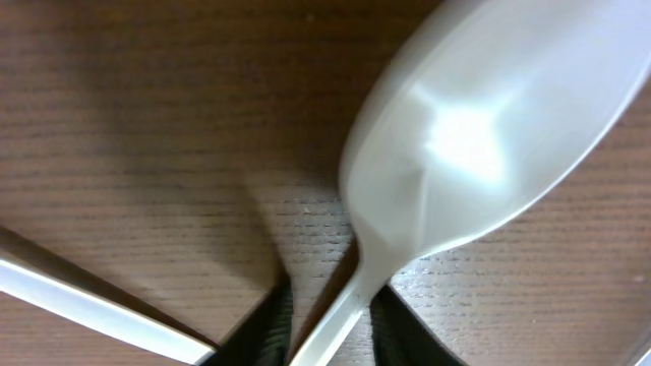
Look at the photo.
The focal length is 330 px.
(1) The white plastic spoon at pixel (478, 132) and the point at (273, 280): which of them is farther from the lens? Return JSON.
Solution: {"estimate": "point at (273, 280)"}
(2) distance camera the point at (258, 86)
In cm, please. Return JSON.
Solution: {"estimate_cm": 6.0}
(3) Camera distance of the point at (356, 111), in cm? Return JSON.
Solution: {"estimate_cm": 6.2}
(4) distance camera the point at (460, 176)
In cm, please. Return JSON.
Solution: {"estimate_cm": 6.7}
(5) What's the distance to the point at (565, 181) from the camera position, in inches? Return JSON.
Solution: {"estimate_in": 2.9}
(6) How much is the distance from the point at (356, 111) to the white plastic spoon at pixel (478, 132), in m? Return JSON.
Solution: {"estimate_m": 0.023}
